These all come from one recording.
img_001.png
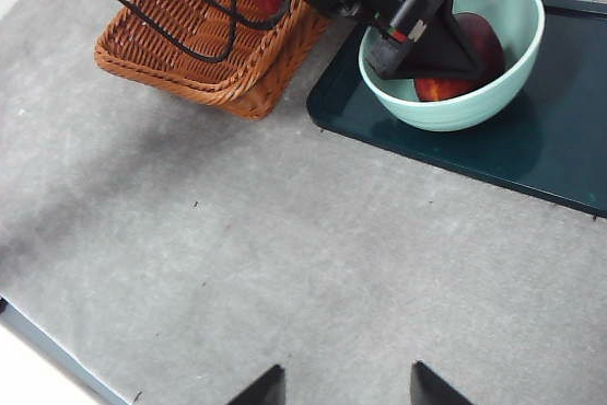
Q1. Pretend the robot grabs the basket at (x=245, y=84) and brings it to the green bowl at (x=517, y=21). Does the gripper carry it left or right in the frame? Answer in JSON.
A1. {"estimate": "right"}

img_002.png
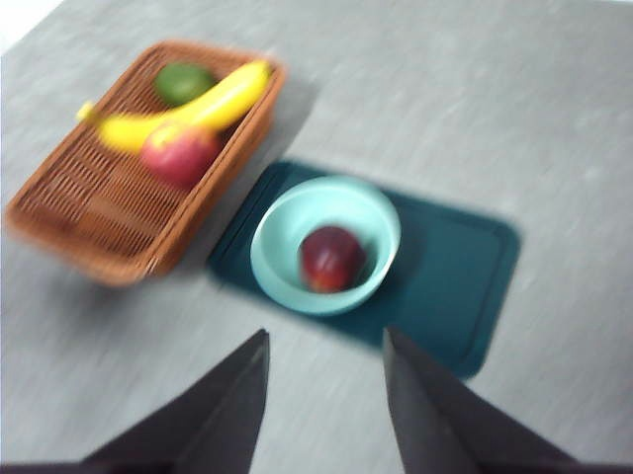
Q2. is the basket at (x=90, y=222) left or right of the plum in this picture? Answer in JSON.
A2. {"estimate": "left"}

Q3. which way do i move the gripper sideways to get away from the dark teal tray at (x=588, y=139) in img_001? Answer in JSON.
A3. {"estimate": "left"}

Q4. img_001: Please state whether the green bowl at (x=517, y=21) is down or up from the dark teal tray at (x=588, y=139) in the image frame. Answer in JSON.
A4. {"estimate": "up"}

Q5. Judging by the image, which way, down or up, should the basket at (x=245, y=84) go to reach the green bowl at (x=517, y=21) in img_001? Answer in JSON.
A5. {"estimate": "up"}

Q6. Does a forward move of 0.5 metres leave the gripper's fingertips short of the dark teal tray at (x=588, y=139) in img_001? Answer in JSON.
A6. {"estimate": false}

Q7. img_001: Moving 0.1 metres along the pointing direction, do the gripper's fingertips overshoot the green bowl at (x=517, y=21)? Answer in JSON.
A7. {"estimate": false}

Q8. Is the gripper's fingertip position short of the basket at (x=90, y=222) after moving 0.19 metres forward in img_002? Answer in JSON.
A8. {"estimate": true}

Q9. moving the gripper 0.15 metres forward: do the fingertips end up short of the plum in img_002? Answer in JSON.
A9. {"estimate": true}

